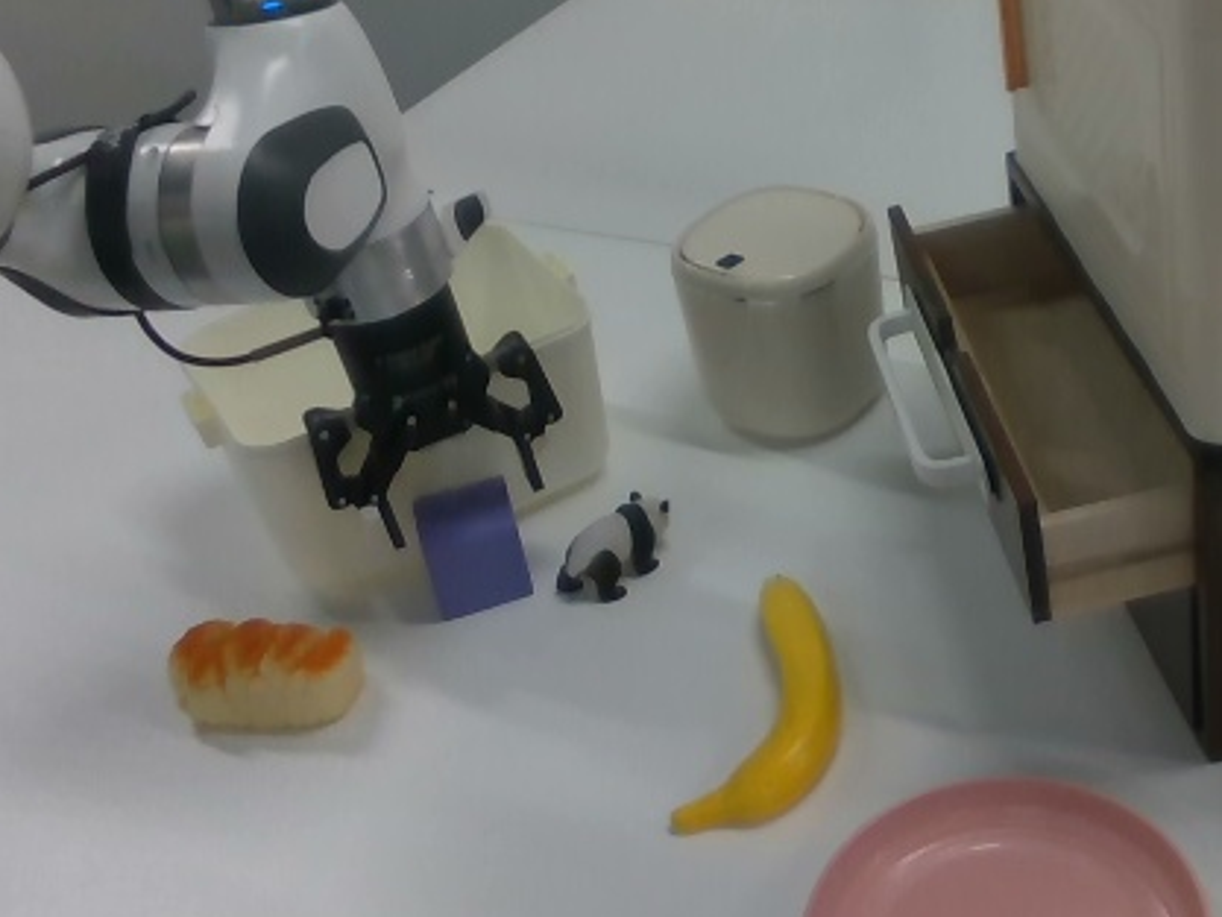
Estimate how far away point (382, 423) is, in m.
1.07
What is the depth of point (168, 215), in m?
0.88
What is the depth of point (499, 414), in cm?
110.3
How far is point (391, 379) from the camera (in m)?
1.04
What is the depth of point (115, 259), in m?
0.90
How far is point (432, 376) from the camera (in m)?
1.05
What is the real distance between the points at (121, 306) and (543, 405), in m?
0.27
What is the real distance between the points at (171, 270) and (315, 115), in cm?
10.8
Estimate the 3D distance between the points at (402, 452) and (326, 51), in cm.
26.2
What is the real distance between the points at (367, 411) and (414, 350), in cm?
6.1
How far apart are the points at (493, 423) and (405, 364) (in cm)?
8.3
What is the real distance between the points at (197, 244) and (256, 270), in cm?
3.1
